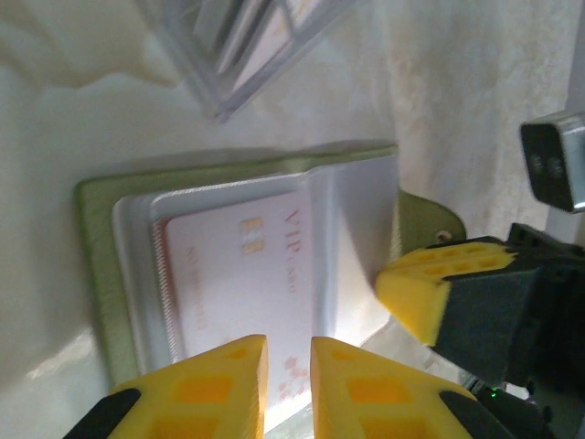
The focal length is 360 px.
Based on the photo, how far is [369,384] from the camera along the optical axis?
0.071 metres

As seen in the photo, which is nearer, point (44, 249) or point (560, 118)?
point (44, 249)

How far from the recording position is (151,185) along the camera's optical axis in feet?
0.339

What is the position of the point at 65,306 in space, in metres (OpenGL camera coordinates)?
(-0.059, -0.022, -0.095)

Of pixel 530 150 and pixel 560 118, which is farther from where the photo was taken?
pixel 530 150

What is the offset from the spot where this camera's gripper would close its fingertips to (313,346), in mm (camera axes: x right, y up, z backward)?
(6, 4, 7)

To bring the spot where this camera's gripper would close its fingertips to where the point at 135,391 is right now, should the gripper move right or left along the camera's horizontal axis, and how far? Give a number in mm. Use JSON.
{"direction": "left", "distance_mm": 27}

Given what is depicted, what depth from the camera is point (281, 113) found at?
13.6 cm

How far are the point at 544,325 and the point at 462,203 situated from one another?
0.135 meters

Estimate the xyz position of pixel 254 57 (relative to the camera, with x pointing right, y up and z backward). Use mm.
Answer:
(-8, 43, -93)

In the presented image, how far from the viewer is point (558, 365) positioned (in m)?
0.153

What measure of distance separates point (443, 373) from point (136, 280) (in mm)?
302

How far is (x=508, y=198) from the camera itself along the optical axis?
364mm

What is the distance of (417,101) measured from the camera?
0.674ft

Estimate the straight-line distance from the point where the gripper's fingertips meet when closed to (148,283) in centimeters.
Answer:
4.4

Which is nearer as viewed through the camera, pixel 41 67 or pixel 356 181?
pixel 41 67

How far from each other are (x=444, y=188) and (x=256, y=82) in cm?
17.7

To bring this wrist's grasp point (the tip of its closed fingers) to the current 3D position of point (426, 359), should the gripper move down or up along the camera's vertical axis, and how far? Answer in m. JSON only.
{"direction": "down", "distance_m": 0.073}

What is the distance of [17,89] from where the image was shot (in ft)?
0.266

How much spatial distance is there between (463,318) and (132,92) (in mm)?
155

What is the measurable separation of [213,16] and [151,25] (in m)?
0.022

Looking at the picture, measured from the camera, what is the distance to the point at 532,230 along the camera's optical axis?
0.201 metres

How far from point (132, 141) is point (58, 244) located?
0.033 metres

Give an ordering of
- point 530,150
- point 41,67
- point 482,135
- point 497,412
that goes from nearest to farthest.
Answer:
1. point 41,67
2. point 530,150
3. point 482,135
4. point 497,412

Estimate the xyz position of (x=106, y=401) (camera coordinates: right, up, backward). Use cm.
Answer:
(-3.1, -3.0, -6.0)

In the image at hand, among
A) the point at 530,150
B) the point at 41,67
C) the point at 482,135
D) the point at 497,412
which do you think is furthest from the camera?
the point at 497,412

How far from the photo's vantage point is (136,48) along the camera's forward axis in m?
0.097
